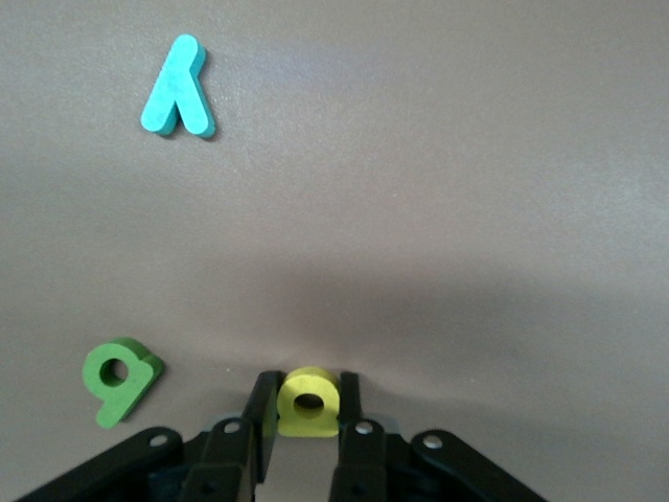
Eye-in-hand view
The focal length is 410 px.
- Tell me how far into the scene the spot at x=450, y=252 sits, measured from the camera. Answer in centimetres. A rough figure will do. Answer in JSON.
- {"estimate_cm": 15}
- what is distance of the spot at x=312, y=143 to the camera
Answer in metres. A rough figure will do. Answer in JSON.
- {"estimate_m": 0.15}
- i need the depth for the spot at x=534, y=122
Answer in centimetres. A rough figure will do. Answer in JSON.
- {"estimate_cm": 15}
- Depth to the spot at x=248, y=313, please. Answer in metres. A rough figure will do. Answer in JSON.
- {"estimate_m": 0.16}
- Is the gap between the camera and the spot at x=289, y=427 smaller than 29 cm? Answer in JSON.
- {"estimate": true}
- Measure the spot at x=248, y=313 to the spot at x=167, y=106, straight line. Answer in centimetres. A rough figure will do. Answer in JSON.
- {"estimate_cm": 8}
